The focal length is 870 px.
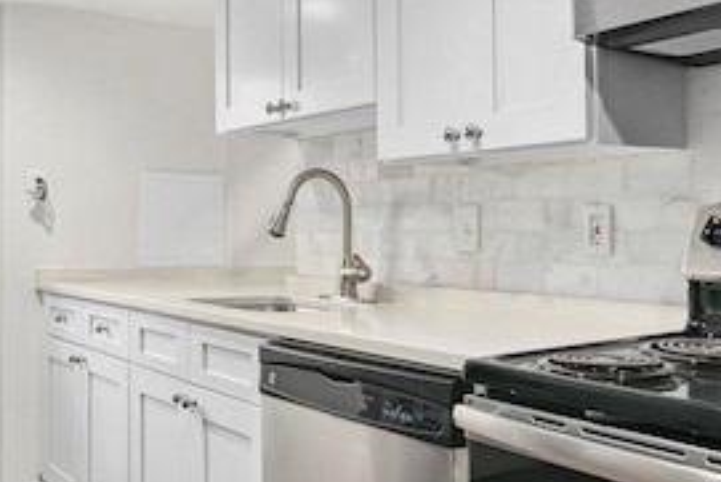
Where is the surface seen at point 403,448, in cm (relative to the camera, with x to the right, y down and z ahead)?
(7, 38, 156)

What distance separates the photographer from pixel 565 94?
6.08ft

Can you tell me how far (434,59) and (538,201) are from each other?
0.46 m

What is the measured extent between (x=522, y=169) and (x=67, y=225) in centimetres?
206

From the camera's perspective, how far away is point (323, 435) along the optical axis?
5.74 feet

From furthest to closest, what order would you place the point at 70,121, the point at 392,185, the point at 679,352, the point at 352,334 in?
the point at 70,121 → the point at 392,185 → the point at 352,334 → the point at 679,352

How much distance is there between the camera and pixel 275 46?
2.75 m

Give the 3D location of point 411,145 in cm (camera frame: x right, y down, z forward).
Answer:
(12, -23, 224)

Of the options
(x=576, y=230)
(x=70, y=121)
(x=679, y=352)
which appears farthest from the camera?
(x=70, y=121)

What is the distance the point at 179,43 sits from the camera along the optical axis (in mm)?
3978

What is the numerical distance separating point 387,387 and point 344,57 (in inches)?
46.5

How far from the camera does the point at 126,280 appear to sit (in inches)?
146

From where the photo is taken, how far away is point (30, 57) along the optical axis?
3.56 meters

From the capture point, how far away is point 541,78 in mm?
1906

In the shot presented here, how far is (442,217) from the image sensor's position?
2.64m

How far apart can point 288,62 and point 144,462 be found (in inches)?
50.7

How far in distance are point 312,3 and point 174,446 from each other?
1333 millimetres

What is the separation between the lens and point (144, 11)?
3.75 metres

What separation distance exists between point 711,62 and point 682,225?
13.4 inches

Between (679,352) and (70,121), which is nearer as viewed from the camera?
(679,352)

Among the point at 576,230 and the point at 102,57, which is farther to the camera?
the point at 102,57

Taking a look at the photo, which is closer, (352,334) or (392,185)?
(352,334)

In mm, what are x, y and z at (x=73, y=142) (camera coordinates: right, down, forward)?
(-1226, -414, 3627)
